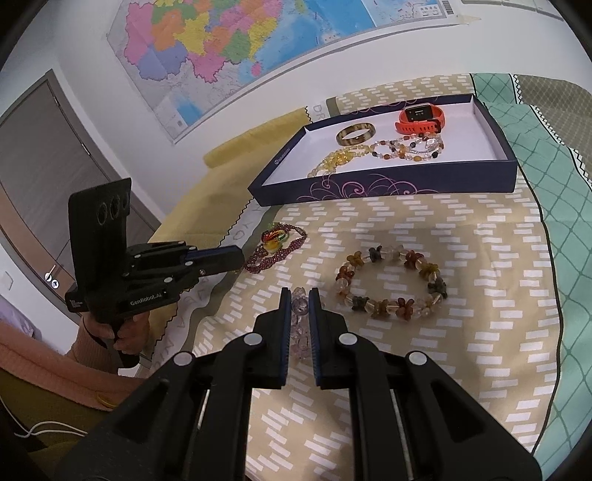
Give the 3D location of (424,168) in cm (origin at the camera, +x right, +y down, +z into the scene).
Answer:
(10.2, -5.7, 15.8)

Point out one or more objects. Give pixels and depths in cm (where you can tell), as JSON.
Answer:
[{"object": "dark jewelry tray", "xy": [389, 183], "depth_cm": 18.8}, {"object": "clear crystal bracelet", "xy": [300, 326]}, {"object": "amber flower-bead bracelet", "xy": [392, 285]}]

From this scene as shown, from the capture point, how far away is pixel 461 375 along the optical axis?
7.9 centimetres

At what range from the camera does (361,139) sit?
289 mm

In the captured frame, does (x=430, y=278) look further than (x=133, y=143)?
No

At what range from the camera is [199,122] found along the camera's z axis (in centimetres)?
60.7

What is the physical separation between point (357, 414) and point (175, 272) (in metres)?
0.162

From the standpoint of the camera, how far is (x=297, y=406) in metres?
0.110

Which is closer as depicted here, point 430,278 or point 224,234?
point 430,278

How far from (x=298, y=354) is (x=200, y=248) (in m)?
0.238

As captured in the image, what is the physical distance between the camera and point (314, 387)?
4.57 inches

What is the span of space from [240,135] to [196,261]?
0.499 meters

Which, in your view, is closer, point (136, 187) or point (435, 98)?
point (435, 98)

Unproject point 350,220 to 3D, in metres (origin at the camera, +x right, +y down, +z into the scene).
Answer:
(0.048, -0.016, 0.204)

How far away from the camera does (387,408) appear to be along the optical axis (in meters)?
0.041

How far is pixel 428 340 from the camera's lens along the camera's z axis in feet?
0.342

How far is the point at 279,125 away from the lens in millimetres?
489

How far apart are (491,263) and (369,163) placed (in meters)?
0.180
